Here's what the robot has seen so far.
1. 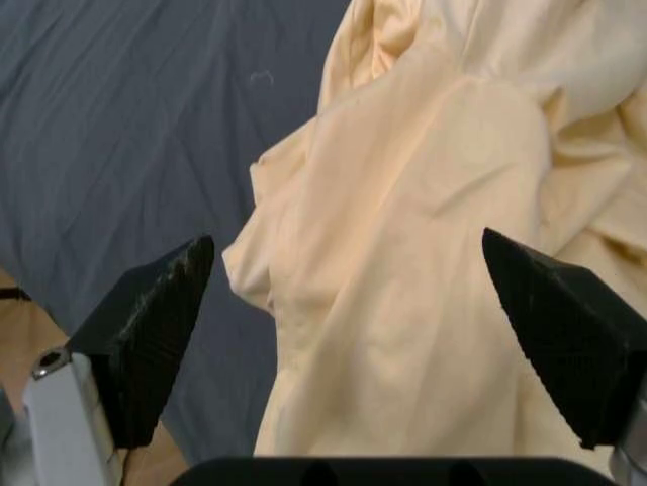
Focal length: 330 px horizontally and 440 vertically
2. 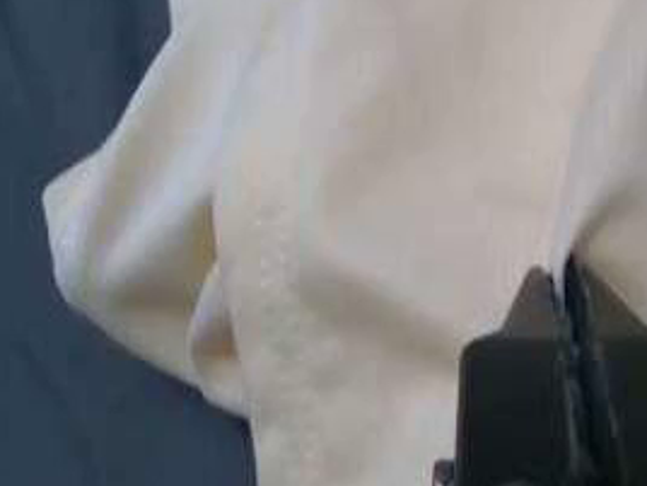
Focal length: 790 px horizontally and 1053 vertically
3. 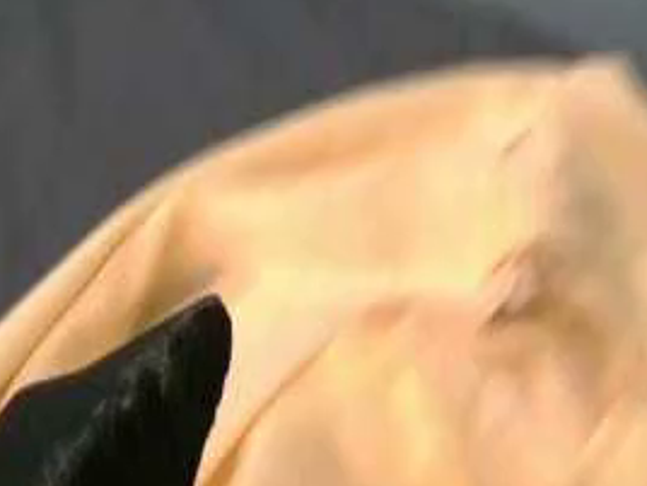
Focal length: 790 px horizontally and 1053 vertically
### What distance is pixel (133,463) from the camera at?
100 mm.

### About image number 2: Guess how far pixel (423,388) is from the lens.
157 mm.

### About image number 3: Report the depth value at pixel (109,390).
100 mm.

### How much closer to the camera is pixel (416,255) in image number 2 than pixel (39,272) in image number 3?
253 mm.

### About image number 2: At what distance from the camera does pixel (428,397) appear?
157 mm.

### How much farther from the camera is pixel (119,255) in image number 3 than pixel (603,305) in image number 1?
300 mm.

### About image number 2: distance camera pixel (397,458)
159 mm.

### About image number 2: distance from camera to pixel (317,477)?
165 mm.

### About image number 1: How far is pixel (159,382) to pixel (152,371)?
4 mm.

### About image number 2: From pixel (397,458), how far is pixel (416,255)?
31 mm.

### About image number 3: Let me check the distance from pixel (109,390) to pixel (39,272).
328 mm.

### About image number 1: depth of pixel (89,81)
424 mm.

